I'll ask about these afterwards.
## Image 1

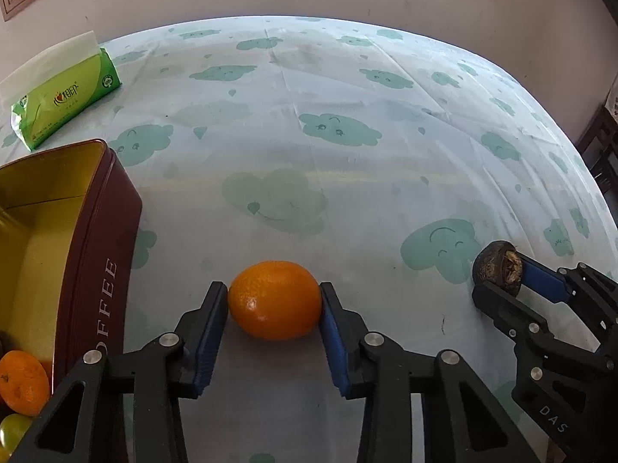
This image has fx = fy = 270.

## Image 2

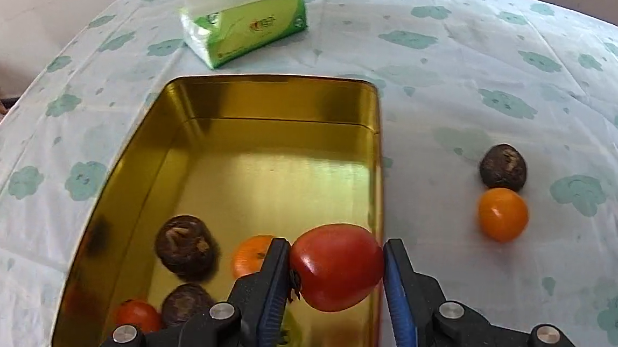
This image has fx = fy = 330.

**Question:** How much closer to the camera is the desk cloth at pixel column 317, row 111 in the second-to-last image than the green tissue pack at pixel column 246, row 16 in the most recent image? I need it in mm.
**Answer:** 117 mm

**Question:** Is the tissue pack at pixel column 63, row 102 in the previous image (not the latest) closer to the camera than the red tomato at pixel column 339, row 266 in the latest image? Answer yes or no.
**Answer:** No

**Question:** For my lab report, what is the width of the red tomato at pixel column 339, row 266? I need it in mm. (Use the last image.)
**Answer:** About 30 mm

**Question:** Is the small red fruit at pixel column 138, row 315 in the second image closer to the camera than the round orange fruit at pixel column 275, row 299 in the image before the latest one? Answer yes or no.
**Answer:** No

